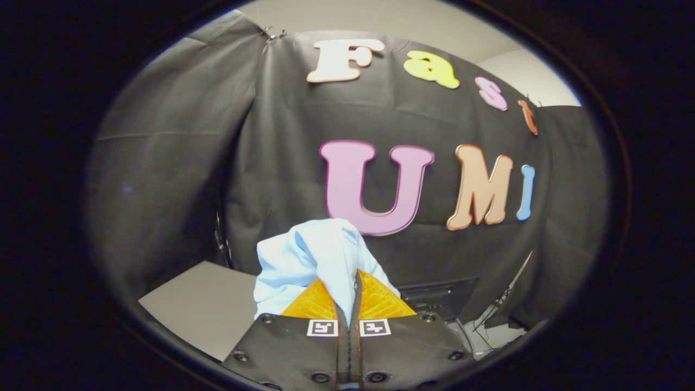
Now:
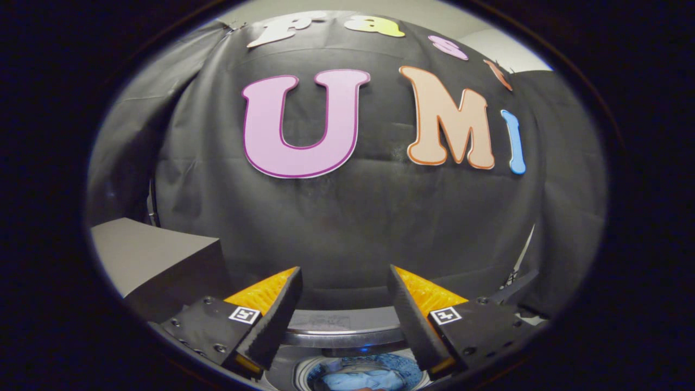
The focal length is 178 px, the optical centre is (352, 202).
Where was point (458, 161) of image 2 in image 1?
[478, 222]
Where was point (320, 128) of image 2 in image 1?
[390, 201]
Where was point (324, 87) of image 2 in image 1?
[398, 164]
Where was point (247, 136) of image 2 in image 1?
[329, 200]
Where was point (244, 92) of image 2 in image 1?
[322, 151]
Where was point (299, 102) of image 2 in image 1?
[375, 173]
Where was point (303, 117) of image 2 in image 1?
[378, 188]
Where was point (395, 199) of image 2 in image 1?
[432, 248]
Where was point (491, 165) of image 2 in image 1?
[501, 219]
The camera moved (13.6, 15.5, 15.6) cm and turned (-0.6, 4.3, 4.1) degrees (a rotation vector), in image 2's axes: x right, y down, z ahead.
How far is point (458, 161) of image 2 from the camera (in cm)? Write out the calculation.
Match in image 1: (478, 222)
Lens distortion: too large to triangulate
Estimated depth ≈ 36.1 cm
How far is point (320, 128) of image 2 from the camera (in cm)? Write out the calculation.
Match in image 1: (390, 201)
Lens distortion: too large to triangulate
Estimated depth ≈ 32.7 cm
